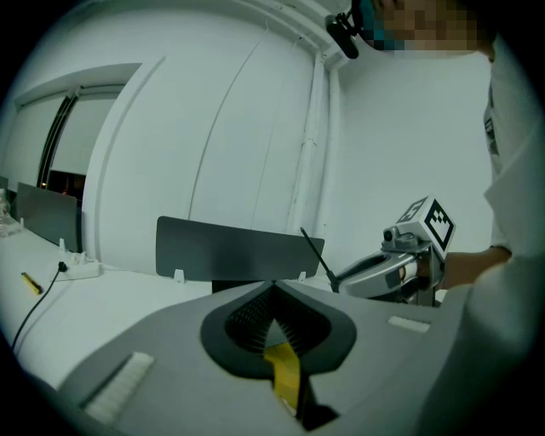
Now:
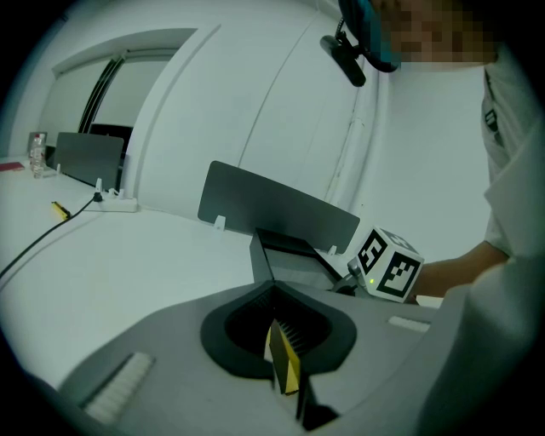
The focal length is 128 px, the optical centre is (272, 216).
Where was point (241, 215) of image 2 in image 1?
[198, 265]
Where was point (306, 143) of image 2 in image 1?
[257, 175]
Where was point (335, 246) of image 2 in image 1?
[303, 272]
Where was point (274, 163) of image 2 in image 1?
[227, 202]
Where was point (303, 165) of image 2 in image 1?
[258, 198]
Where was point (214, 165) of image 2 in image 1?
[161, 221]
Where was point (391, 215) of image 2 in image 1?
[356, 227]
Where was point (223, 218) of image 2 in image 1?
[181, 271]
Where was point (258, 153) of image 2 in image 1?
[208, 195]
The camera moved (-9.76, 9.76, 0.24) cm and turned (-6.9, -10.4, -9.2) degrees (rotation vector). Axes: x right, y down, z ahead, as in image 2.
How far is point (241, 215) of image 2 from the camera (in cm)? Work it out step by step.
Same point in image 1: (198, 265)
Lens distortion: too large to triangulate
Depth ~ 50.6 cm
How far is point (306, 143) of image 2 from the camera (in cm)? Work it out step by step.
Same point in image 1: (257, 175)
Lens distortion: too large to triangulate
Depth ~ 61.2 cm
